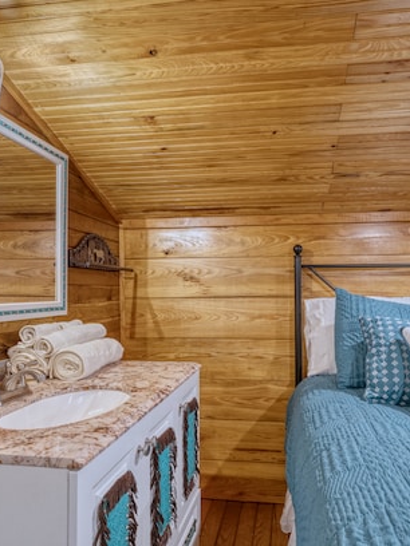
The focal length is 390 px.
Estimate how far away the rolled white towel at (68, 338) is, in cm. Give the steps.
Opposite edges: (34, 350), (103, 325)
Real span ≈ 27.2 cm
Span in pixels = sqrt((103 - 34)^2 + (350 - 325)^2) = 73 px
Distance = focal length * real span / span in pixels = 390 * 27.2 / 73 = 145.3 cm
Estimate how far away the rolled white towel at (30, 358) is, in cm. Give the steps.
Opposite edges: (8, 360), (48, 360)
Real span ≈ 14.0 cm
Span in pixels = 48 - 8 = 40 px
Distance = focal length * real span / span in pixels = 390 * 14.0 / 40 = 136.5 cm
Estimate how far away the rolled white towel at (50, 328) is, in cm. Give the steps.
Opposite edges: (19, 342), (81, 320)
Real span ≈ 24.7 cm
Span in pixels = sqrt((81 - 19)^2 + (342 - 320)^2) = 66 px
Distance = focal length * real span / span in pixels = 390 * 24.7 / 66 = 146.0 cm
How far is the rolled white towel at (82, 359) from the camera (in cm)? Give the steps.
Opposite edges: (49, 372), (123, 347)
Real span ≈ 27.2 cm
Span in pixels = sqrt((123 - 49)^2 + (372 - 347)^2) = 78 px
Distance = focal length * real span / span in pixels = 390 * 27.2 / 78 = 136.0 cm
